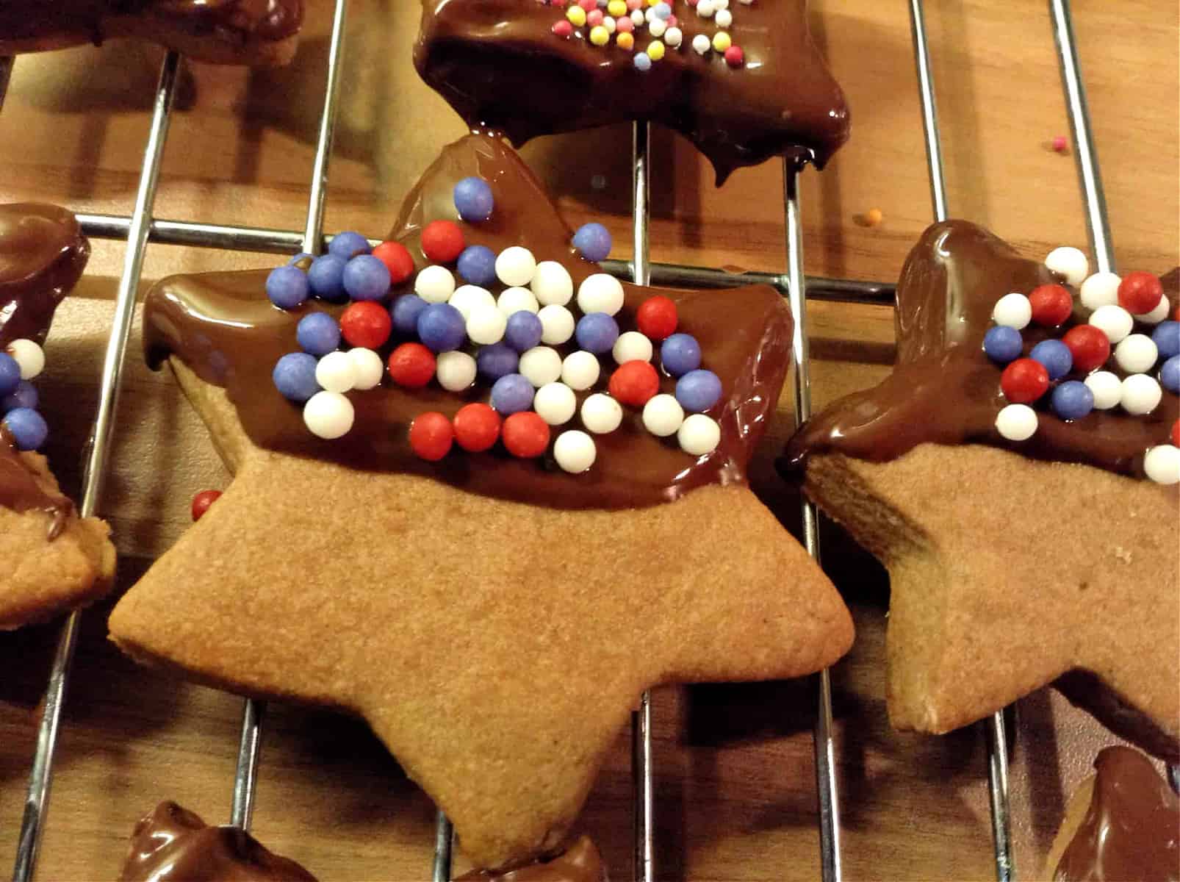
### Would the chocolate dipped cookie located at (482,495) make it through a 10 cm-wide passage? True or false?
true

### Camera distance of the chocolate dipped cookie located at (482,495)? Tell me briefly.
Depth: 11.4 cm.

